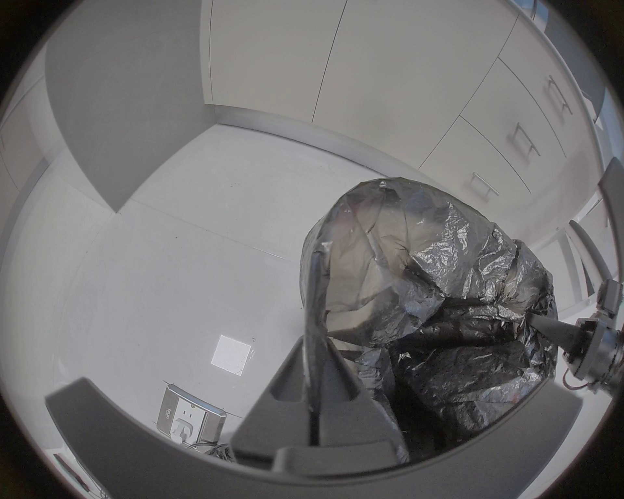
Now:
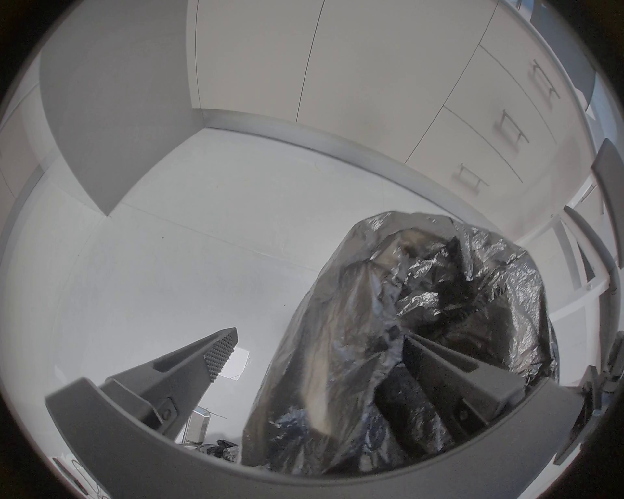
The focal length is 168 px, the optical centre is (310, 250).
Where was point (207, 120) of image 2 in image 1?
[219, 116]
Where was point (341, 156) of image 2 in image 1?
[354, 158]
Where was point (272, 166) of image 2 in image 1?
[287, 167]
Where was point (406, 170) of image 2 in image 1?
[418, 175]
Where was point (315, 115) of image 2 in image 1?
[332, 116]
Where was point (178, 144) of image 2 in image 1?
[190, 140]
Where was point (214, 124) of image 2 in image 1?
[226, 120]
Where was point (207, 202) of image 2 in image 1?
[221, 202]
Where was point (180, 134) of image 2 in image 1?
[191, 129]
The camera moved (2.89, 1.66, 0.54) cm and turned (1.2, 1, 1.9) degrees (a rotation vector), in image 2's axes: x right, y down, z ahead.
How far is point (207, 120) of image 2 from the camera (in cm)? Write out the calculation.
In image 1: (219, 116)
Lens distortion: too large to triangulate
Depth by eye ~ 51.5 cm
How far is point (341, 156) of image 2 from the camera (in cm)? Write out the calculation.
In image 1: (354, 158)
Lens distortion: too large to triangulate
Depth by eye ~ 58.0 cm
